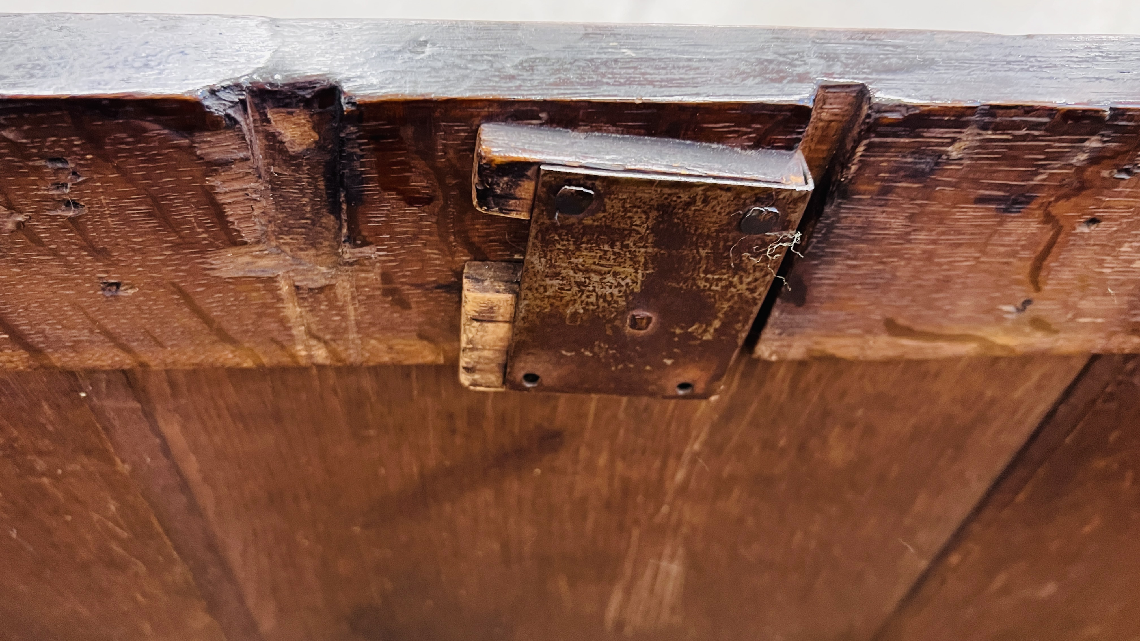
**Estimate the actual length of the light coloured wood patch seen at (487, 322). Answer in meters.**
0.030 m

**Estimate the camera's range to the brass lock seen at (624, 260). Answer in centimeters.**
17.2 cm

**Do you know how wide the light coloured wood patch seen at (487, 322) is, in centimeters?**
1.2 cm

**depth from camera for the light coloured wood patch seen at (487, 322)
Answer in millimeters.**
190 mm

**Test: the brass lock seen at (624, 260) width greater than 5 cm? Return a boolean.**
true

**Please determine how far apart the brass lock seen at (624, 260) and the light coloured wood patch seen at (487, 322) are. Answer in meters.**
0.038 m

